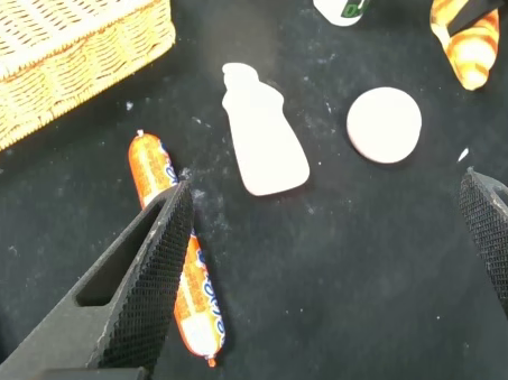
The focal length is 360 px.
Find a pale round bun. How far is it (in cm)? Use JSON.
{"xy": [385, 112], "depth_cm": 32.2}
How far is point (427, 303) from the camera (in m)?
0.306
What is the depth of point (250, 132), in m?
0.289
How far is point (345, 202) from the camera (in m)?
0.319
